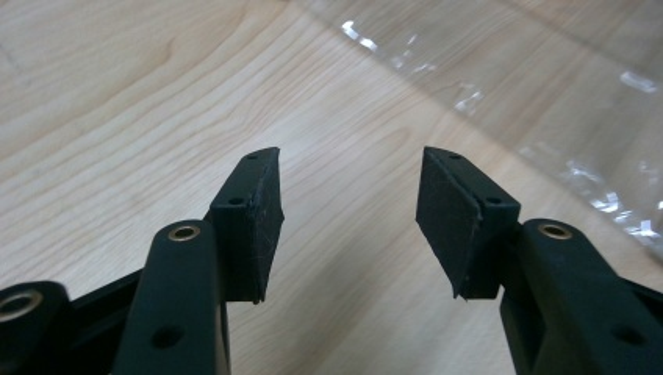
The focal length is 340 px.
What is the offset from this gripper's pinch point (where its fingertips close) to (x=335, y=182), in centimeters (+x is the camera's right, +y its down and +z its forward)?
(-0.3, 0.2, 4.5)

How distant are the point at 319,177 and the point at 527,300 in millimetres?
99

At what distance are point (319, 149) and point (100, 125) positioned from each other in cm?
10.4

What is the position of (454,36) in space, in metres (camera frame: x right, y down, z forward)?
(0.074, -0.091, 0.203)

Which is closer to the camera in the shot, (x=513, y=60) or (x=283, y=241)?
(x=283, y=241)

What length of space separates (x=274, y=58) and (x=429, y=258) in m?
0.131

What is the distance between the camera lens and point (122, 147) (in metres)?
0.154

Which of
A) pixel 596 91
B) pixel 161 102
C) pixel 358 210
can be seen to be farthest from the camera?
pixel 596 91

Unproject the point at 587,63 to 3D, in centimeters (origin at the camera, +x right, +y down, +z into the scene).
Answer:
(15.1, -7.4, 19.9)

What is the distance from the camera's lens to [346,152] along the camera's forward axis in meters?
0.160

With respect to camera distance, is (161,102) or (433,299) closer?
(433,299)

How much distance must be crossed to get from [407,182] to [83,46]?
187 mm

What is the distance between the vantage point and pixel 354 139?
6.45 inches

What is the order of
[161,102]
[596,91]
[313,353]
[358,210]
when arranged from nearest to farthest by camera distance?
[313,353], [358,210], [161,102], [596,91]

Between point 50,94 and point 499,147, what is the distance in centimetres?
22.3

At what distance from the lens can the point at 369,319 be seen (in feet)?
0.415

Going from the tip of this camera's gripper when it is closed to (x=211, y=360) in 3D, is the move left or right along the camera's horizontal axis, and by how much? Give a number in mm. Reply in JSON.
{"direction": "left", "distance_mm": 21}

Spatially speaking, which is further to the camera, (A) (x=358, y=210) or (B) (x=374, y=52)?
(B) (x=374, y=52)

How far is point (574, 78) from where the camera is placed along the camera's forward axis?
0.632 feet

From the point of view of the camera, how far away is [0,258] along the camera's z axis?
0.421 ft

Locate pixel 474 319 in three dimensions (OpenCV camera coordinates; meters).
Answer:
(0.054, 0.050, 0.128)

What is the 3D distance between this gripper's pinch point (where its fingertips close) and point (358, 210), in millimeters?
42

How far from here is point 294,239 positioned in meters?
0.139

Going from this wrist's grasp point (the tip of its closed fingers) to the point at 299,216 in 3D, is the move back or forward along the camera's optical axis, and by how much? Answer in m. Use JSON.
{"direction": "forward", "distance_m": 0.036}

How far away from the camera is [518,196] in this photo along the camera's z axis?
0.155 metres

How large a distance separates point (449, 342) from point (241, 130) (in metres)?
0.127

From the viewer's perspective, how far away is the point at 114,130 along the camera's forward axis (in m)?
0.158
